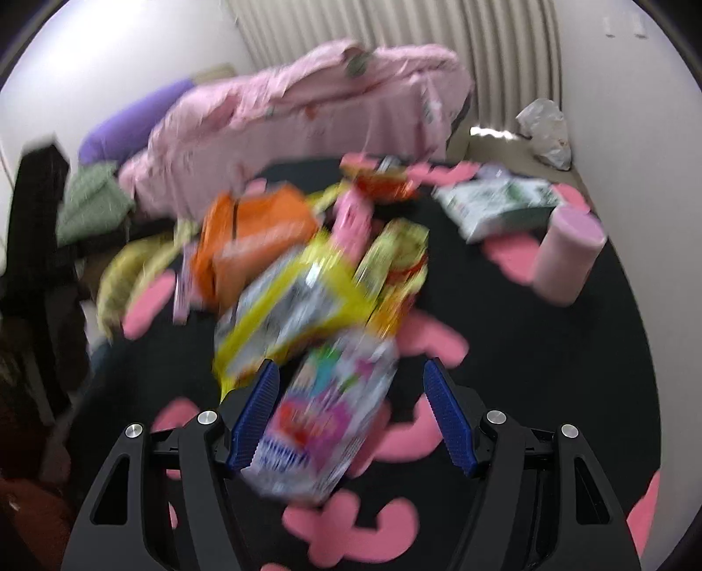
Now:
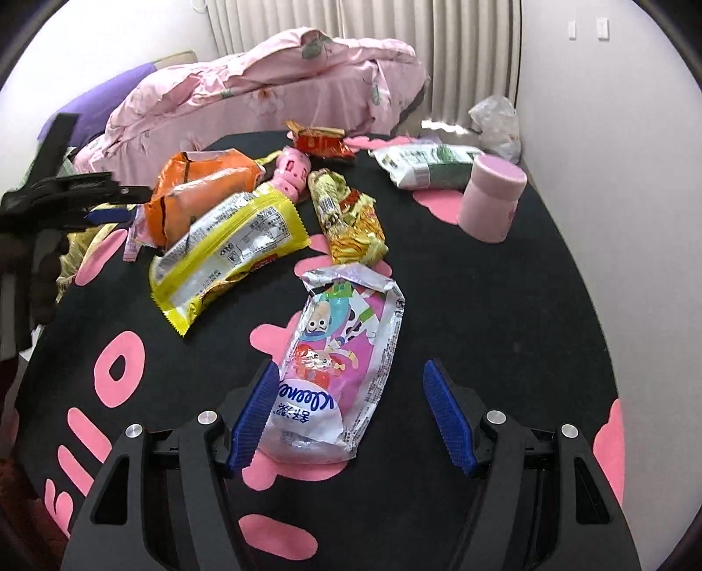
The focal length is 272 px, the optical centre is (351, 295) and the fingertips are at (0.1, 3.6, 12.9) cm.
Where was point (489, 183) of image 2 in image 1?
[567, 248]
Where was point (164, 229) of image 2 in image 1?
[215, 290]
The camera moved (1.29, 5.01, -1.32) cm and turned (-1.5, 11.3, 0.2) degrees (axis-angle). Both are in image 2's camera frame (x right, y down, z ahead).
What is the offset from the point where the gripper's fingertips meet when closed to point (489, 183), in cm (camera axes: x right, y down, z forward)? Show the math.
In image 1: (567, 248)
Lens distortion: too large to triangulate
Depth ≈ 18.2 cm
Right of the camera ≈ 10.9 cm
Down from the camera ≈ -8.8 cm
Offset = (right, down, depth) − fingertips = (10.9, -8.8, 18.2) − (0.1, 3.6, 12.9) = (10.8, -12.4, 5.3) cm
Between the fingers? no
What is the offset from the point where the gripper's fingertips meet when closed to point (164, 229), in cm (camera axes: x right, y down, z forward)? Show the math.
In image 1: (215, 290)
Lens distortion: too large to triangulate
Depth ≈ 18.3 cm
Right of the camera ≈ -15.6 cm
Down from the camera ≈ -5.5 cm
Offset = (right, down, depth) − fingertips = (-15.6, -5.5, 18.3) − (0.1, 3.6, 12.9) = (-15.7, -9.1, 5.4) cm
Between the fingers? no
